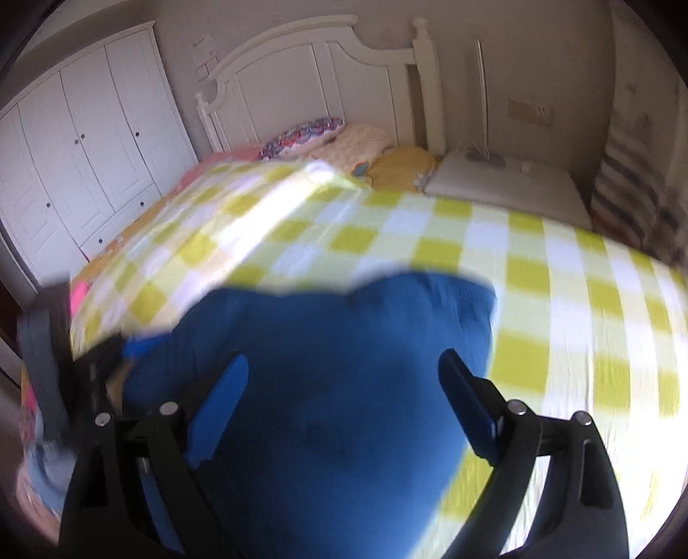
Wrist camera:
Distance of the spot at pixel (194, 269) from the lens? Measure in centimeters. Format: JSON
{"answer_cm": 34.1}
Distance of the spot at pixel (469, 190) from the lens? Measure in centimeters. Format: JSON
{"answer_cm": 65.9}
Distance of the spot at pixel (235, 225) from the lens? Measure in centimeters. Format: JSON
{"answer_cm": 38.5}
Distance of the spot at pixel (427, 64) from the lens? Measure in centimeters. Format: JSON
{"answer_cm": 67.2}
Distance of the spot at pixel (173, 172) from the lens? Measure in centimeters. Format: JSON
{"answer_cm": 168.3}
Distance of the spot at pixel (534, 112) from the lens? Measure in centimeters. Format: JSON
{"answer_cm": 61.5}
